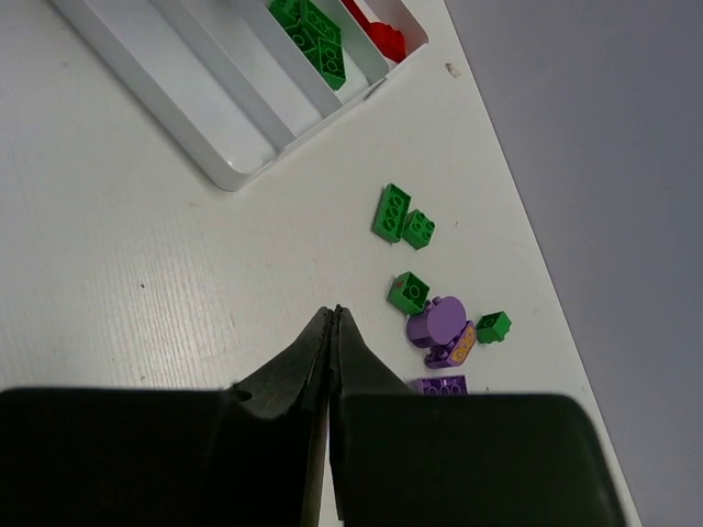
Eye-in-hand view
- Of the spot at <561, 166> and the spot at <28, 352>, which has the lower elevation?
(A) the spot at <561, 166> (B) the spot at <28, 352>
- (B) the spot at <28, 352>
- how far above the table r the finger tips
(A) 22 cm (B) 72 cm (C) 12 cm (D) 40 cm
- (A) 22 cm
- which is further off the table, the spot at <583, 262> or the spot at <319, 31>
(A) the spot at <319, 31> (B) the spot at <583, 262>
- (B) the spot at <583, 262>
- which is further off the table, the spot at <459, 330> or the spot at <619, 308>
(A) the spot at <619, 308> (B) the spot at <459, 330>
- (A) the spot at <619, 308>
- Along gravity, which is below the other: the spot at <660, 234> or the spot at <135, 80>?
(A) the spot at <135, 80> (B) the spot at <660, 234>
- (A) the spot at <135, 80>
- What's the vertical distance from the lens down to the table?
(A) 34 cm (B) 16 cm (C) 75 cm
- (A) 34 cm
